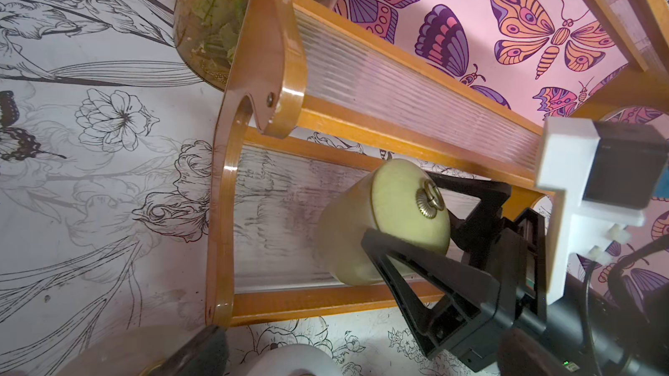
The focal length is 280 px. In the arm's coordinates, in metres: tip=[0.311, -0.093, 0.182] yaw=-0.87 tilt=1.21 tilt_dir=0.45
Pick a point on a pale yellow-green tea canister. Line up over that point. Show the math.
Pale yellow-green tea canister: pixel (389, 215)
Where the gripper would land: (274, 372)
Gap right in the image ≈ 0.042 m
Gap up in the image ≈ 0.080 m
Image right, in the arm's axes = (cos(yaw), sin(yaw)) = (cos(-0.87), sin(-0.87)) = (0.645, -0.764)
Image up, in the arm's axes = (-sin(yaw), cos(yaw)) = (0.764, 0.645)
Move = gap right · image right + gap up · image up = 0.042 · (0.645, -0.764) + 0.080 · (0.764, 0.645) = (0.088, 0.020) m
Goal = tip + move = (0.311, -0.093) + (0.088, 0.020) = (0.399, -0.073) m
Distance to move = √(0.088² + 0.020²) = 0.090 m
Lined up before moving (within 0.02 m)? 0.090 ≥ 0.02, so no
